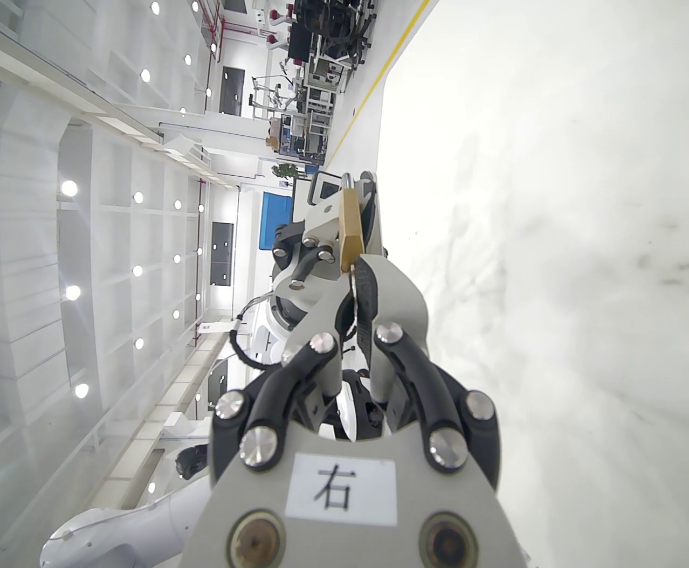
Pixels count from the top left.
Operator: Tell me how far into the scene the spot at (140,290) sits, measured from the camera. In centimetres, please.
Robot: 435.2 centimetres
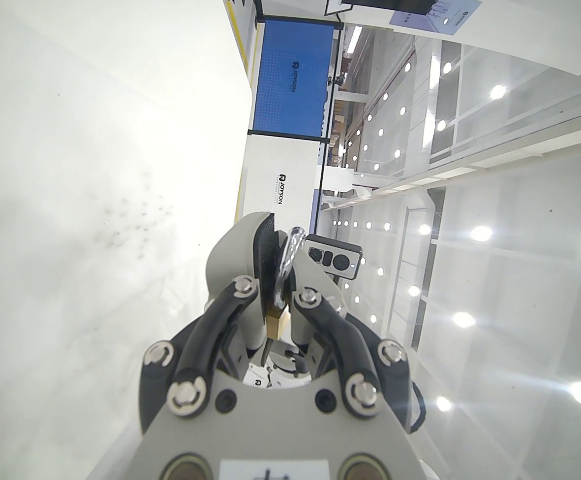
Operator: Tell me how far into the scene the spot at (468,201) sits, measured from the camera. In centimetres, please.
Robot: 465.3 centimetres
